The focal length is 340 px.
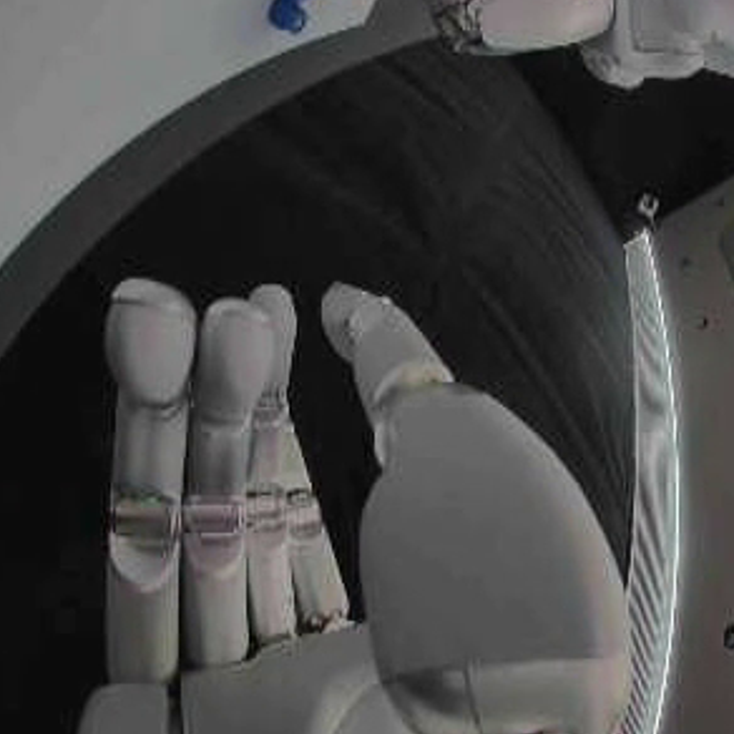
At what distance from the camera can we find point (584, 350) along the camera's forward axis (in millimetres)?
1343

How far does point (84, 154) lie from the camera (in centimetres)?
12.9

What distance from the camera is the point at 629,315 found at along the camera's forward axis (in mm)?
1970

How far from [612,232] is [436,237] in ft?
7.234

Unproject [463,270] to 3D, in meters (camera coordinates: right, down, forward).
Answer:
(0.290, -0.238, 0.994)

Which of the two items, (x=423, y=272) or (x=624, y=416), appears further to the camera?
(x=624, y=416)

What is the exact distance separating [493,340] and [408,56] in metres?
1.029

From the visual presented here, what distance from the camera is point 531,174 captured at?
151.9cm

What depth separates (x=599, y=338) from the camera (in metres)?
1.496

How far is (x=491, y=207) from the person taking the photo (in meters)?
1.190

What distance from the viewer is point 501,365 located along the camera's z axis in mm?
971

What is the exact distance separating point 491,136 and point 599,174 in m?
1.653

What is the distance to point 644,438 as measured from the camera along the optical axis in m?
1.551

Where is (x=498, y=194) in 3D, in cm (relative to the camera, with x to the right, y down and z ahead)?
(52.0, -55.9, 125.1)

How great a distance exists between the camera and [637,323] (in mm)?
1993

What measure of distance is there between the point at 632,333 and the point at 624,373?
48.3 cm

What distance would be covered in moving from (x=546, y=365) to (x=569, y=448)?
25.1cm

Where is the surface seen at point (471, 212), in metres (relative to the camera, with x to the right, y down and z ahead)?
(0.355, -0.430, 1.104)

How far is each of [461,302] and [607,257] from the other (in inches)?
68.56
